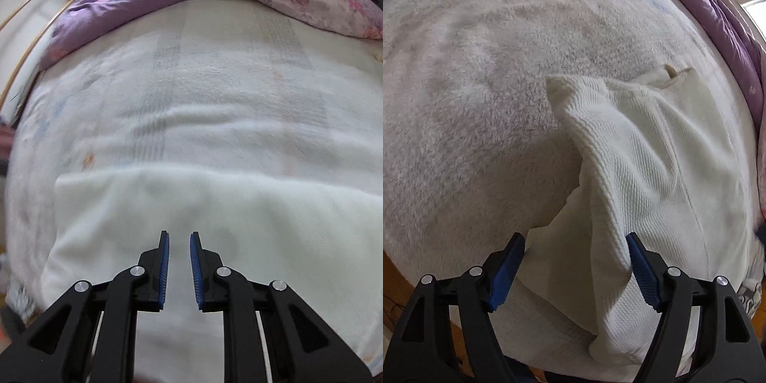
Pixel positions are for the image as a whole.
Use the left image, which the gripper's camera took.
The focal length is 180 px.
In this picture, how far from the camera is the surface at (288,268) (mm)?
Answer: Roughly 204 mm.
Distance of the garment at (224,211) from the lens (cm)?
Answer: Roughly 23.1 cm.
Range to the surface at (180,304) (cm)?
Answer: Roughly 22.6 cm.
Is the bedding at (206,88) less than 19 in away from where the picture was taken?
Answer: Yep.
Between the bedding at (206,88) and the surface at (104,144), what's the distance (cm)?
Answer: Roughly 21.5 cm.
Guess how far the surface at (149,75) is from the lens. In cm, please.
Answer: Roughly 29.9 cm.
